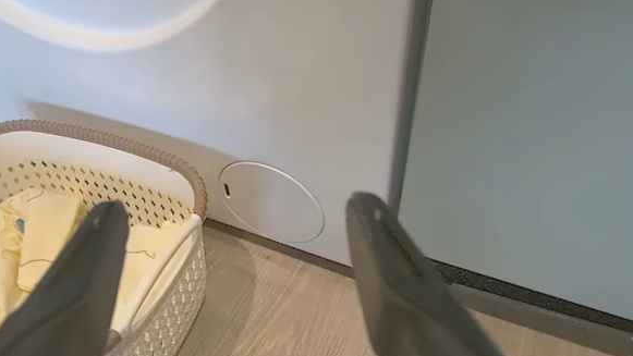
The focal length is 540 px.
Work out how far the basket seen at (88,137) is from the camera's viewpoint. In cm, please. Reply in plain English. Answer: The distance between the lens and the basket seen at (88,137) is 51.6 cm.
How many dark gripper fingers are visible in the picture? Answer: Two
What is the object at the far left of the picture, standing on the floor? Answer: A perforated basket
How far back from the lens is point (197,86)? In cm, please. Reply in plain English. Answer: Measured from the camera, point (197,86) is 44.3 cm away.
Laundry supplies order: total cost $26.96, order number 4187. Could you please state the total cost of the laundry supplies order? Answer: The total cost of the order is $26.96.
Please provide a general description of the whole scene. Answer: A white appliance with a round cover near its base stands on a wood-look floor beside a grey-green panel. A cream basket holding pale yellow fabric rests in front of it on the left. Two dark gripper fingers extend into the view from below.
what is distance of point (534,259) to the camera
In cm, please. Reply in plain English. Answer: The camera depth at point (534,259) is 44.2 cm.
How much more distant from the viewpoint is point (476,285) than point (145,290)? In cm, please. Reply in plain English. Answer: The range offset of point (476,285) beyond point (145,290) is 14.9 cm.
